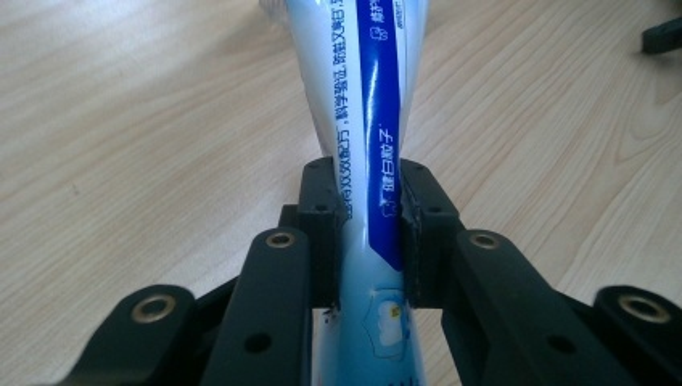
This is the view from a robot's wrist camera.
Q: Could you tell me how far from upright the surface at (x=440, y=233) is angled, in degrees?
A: 61
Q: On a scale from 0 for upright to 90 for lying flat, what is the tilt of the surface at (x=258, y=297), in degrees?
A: 48
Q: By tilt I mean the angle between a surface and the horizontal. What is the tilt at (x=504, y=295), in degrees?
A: 44
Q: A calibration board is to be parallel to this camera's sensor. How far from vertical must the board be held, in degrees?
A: 67
